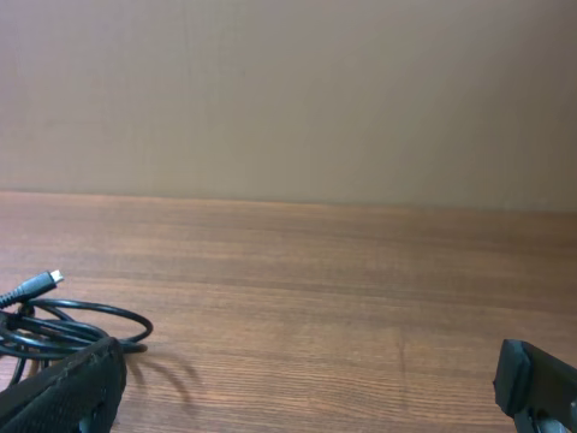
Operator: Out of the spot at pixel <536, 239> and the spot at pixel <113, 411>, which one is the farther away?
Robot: The spot at pixel <536, 239>.
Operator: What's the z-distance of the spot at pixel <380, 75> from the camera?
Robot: Roughly 535 mm.
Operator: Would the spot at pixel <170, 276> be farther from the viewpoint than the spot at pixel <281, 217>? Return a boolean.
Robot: False
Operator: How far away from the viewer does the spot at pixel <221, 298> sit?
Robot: Roughly 414 mm.
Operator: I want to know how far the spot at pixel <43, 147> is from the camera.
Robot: Roughly 660 mm.
